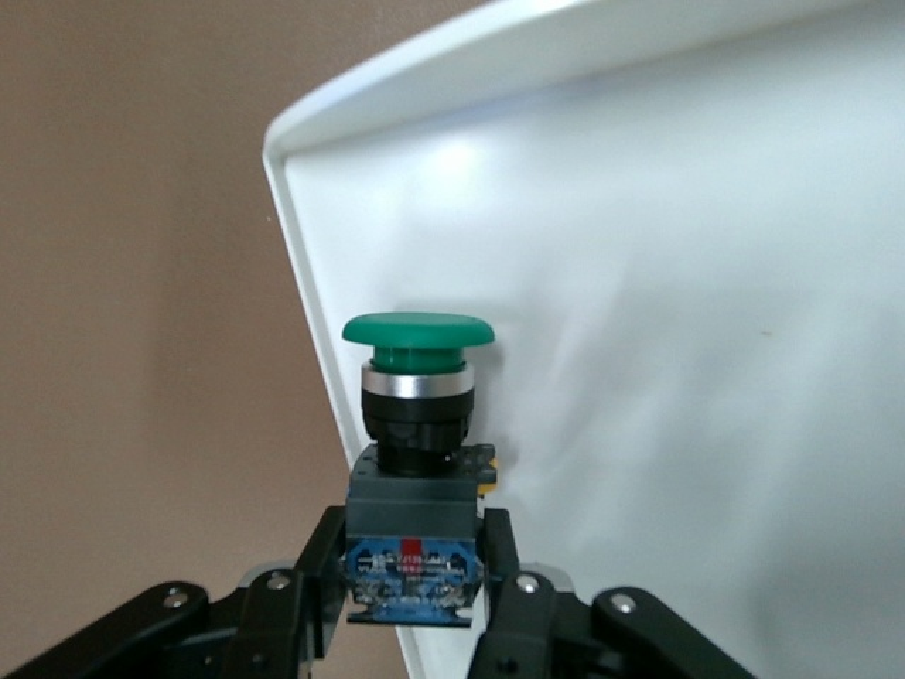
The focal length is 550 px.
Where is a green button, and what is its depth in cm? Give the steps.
Pixel: (416, 343)
Edge pixels: (357, 343), (488, 343)
Span in pixels = 488 - 357 = 131 px
Real span ≈ 3.4 cm
Depth = focal length · real span / span in pixels = 550 · 3.4 / 131 = 14.3 cm
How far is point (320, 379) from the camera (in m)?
0.247
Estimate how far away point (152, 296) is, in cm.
25.6
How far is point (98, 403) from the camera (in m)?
0.275
